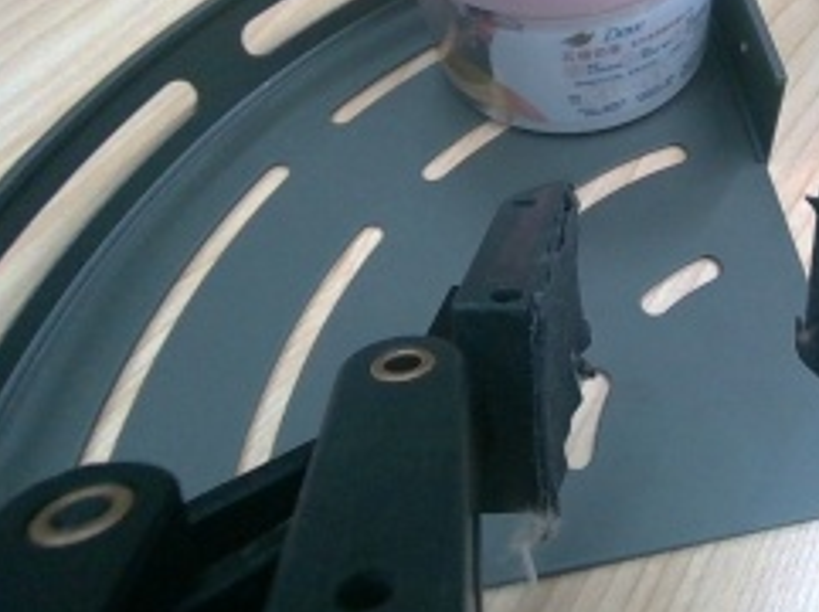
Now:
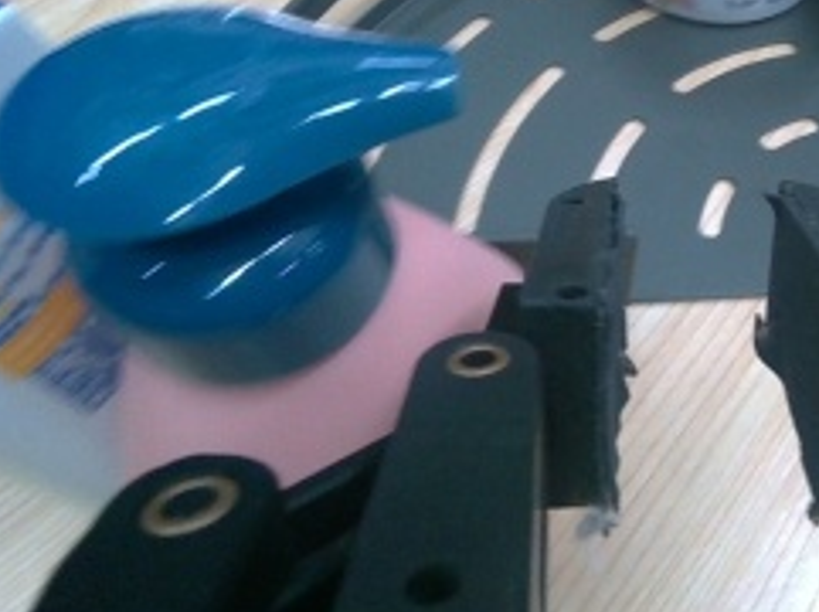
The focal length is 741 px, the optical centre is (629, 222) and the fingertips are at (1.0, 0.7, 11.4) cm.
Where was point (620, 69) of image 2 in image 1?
[457, 216]
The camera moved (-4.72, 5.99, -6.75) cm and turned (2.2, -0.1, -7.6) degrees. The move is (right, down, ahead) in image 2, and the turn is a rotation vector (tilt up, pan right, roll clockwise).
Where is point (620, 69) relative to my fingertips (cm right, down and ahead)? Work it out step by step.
Same point in image 1: (457, 216)
Lens distortion: small
Without the rotation = (457, 216) rotated by (-2.2, 0.1, 7.6) degrees = (459, 222)
Parallax in x = 459 - 620 = -161 px
Pixels from centre = 459 - 629 = -170 px
Depth = (focal length * move right - pixels from centre * move ahead) / parallax = (741 * (-4.72) - (-170) * (-6.75)) / (-161) = (-3497.52 - 1147.5) / (-161) = -4645.02 / (-161) = 28.9 cm
Right of the camera = (x - centre x) * depth / focal length = (620 - 629) * 28.9 / 741 = -0.4 cm
Down from the camera = (y - centre y) * depth / focal length = (69 - 222) * 28.9 / 741 = -6.0 cm
From the fingertips = (right, down, depth) - fingertips = (-0.4, -6.0, 28.9) - (1.0, 0.7, 11.4) = (-1.4, -6.7, 17.5) cm
Between the fingers? no
